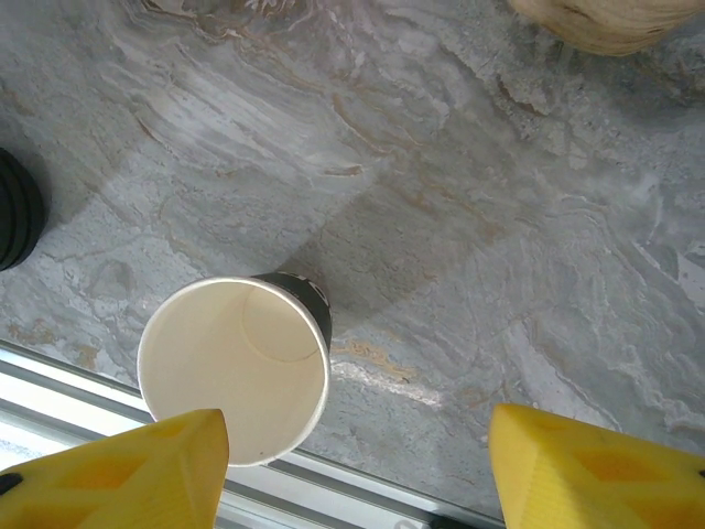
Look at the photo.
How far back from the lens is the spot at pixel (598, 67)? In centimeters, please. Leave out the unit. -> 26.4
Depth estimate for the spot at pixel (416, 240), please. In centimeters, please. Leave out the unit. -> 28.5
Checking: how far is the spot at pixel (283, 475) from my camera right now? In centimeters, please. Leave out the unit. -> 31.5
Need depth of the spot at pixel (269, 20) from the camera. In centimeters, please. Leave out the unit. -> 27.6
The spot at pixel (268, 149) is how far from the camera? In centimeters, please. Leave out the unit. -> 28.6
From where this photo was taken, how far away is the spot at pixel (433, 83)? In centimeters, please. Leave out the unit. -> 27.3
